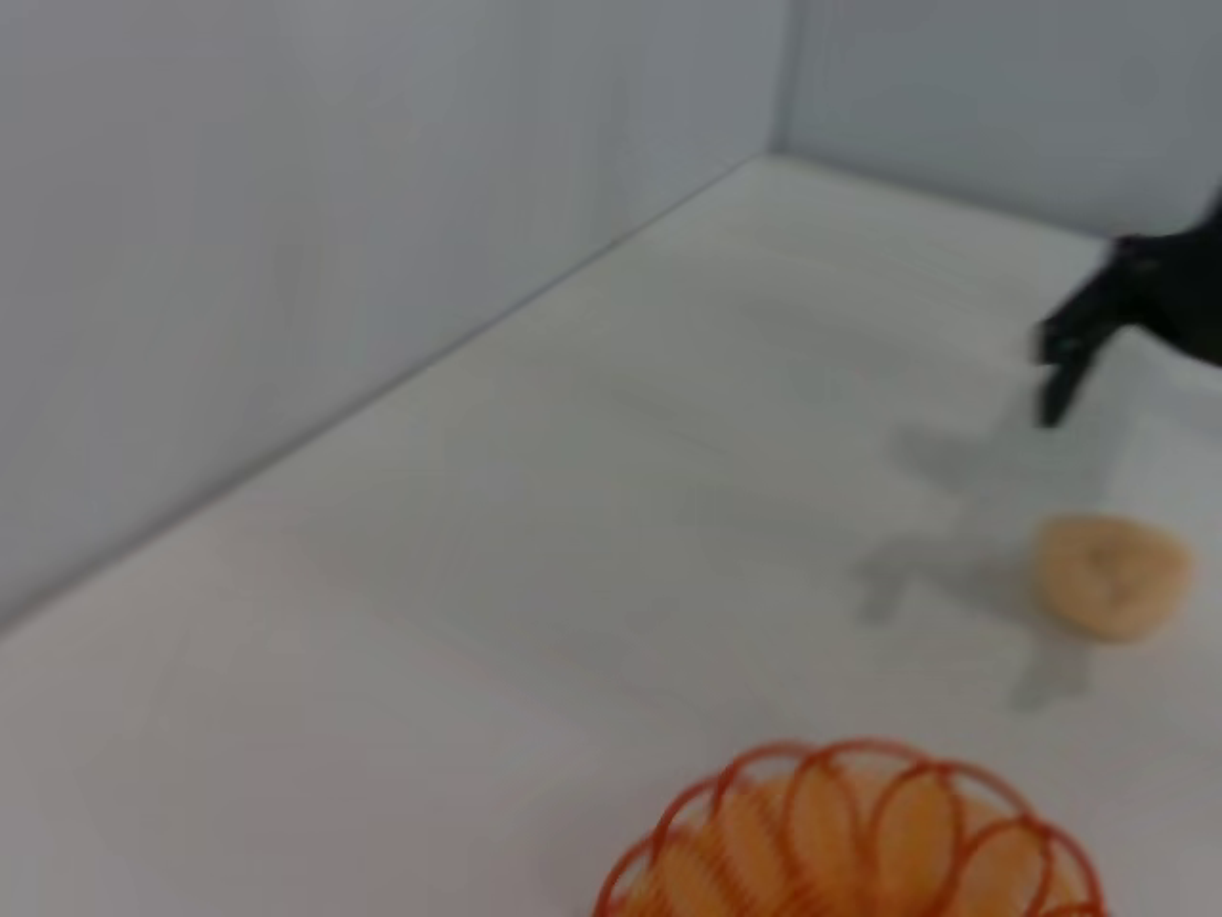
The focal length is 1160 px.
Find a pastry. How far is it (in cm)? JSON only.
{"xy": [1114, 574], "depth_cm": 50.1}
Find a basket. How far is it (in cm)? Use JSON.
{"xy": [856, 843], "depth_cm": 39.3}
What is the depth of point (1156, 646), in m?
0.51
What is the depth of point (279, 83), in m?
0.47
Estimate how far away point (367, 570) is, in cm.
49.4
